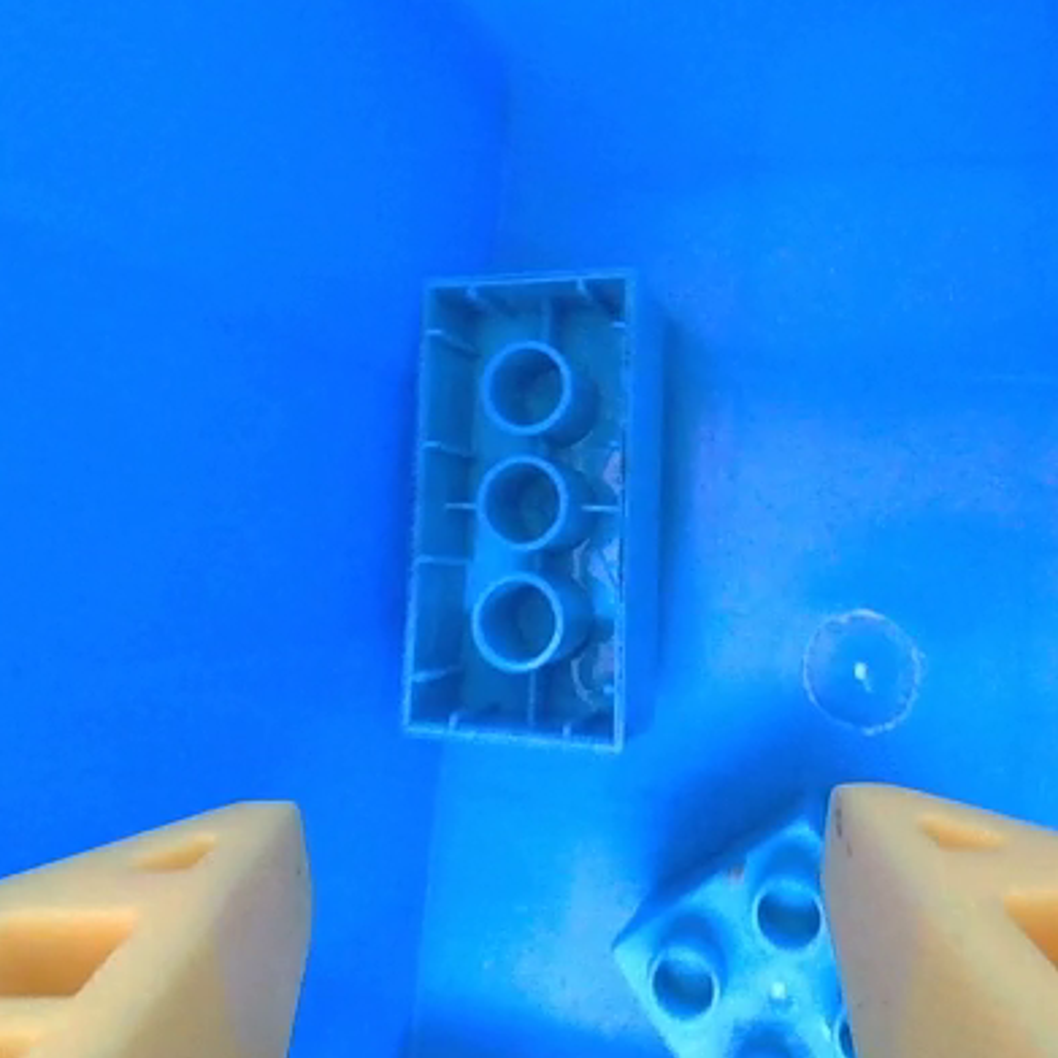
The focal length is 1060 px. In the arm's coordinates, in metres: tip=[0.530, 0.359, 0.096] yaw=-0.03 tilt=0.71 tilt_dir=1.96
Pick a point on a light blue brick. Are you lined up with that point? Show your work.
Light blue brick: pixel (526, 510)
Spot straight below the gripper: (714, 763)
Gap right in the picture ≈ -0.022 m
Gap up in the picture ≈ 0.037 m
Picture right, in the arm's axes = (cos(yaw), sin(yaw)) = (cos(-0.03), sin(-0.03)) = (1.000, -0.030)
Picture up, in the arm's axes = (-sin(yaw), cos(yaw)) = (0.030, 1.000)
Move = gap right × picture right + gap up × picture up = -0.022 × (1.000, -0.030) + 0.037 × (0.030, 1.000) = (-0.021, 0.038) m
Goal = tip + move = (0.530, 0.359) + (-0.021, 0.038) = (0.509, 0.397) m
Length of the move = √((-0.021)² + 0.038²) = 0.043 m
Lined up (within 0.02 m)? 0.043 ≥ 0.02, so no
